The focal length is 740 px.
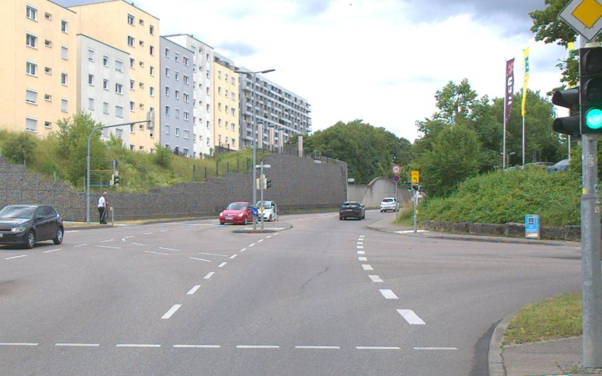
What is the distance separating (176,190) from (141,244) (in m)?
30.2

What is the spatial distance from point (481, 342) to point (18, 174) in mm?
41065

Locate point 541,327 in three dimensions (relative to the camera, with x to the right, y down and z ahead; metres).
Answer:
(3.02, 1.69, 9.45)

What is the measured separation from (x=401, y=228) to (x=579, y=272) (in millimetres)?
24724

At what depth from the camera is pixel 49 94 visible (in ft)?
241

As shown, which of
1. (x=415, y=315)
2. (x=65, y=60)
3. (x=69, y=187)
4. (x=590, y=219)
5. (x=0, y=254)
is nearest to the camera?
(x=415, y=315)

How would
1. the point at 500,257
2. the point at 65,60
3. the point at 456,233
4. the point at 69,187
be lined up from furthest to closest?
the point at 65,60 → the point at 69,187 → the point at 456,233 → the point at 500,257

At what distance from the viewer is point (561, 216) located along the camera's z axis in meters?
37.6

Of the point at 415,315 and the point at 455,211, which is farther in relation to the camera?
the point at 455,211

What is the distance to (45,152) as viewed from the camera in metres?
48.6

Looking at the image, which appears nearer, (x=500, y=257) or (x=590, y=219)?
(x=500, y=257)

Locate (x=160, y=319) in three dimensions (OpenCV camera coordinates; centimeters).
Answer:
(-201, 179, 1033)

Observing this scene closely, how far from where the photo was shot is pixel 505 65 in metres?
49.8

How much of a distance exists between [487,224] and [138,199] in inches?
983

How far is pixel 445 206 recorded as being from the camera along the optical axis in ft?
143

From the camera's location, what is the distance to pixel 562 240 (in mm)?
36293

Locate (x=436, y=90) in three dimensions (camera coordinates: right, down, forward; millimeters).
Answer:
(10090, -6925, 56037)

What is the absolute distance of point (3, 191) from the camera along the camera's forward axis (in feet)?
147

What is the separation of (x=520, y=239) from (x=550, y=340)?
27.7m

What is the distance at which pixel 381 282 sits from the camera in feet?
53.6

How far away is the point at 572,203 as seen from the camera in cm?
3756

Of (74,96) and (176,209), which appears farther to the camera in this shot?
(74,96)

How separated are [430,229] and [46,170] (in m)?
25.2
